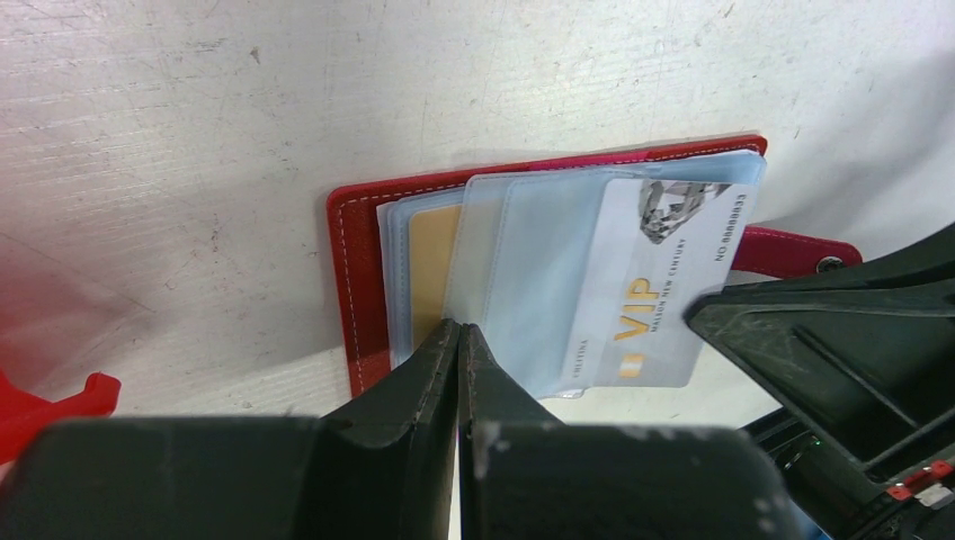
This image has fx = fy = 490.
Q: How far am I from the white VIP card at <671, 222>, measured at the fingertips?
A: From the end effector fingertips to the white VIP card at <671, 222> it is 3.2 in.
